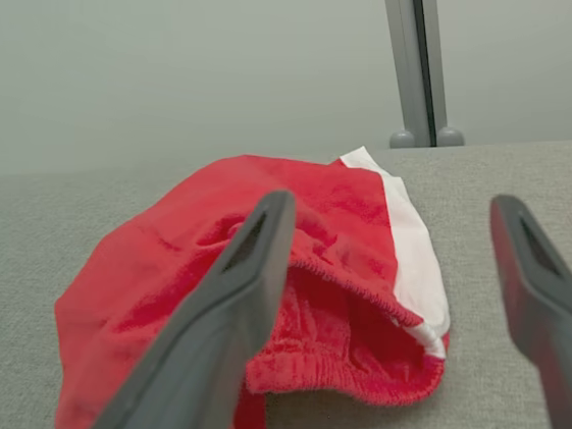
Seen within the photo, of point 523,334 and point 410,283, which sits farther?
point 410,283

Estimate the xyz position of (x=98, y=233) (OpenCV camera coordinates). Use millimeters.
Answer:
(-142, 14, 425)

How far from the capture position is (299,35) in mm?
691

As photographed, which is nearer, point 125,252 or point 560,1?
point 125,252

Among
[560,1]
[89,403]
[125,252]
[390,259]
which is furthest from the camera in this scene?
[560,1]

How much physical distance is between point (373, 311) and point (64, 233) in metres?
0.305

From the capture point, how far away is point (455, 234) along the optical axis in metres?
0.303

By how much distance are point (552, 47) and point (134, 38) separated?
601mm

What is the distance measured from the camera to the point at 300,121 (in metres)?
0.770

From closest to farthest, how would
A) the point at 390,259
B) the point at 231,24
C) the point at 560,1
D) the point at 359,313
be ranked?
the point at 359,313 < the point at 390,259 < the point at 560,1 < the point at 231,24

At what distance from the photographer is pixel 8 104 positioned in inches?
37.43

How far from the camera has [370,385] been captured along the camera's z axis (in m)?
0.200

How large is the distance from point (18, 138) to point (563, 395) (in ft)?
3.504

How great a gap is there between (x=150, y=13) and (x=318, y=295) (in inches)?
26.29

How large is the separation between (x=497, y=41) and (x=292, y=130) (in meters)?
0.336

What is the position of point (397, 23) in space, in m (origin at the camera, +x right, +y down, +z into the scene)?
(0.145, -0.256, 0.637)

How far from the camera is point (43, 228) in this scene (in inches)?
18.09

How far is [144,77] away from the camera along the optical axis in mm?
821

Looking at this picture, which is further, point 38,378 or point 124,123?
point 124,123

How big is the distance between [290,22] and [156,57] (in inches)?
8.86

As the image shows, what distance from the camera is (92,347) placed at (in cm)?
19.9

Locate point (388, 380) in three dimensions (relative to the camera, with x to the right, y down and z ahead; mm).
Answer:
(44, 72, 216)

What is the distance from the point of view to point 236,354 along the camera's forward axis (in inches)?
3.18
